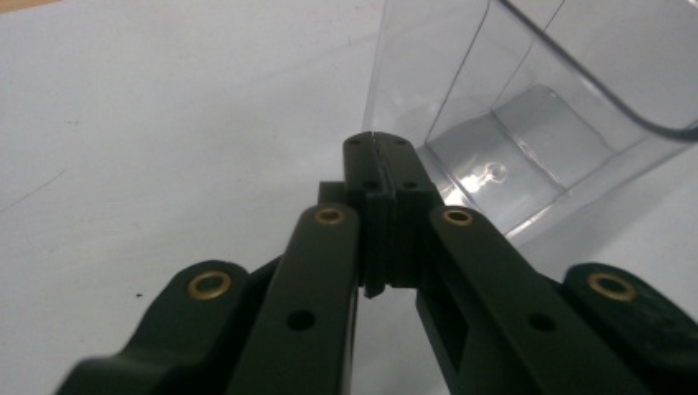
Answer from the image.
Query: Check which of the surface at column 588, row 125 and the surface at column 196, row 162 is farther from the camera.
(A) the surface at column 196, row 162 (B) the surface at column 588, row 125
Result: (B)
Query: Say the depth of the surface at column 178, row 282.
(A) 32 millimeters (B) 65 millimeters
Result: (B)
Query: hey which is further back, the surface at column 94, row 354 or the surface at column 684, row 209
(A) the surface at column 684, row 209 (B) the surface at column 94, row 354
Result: (A)
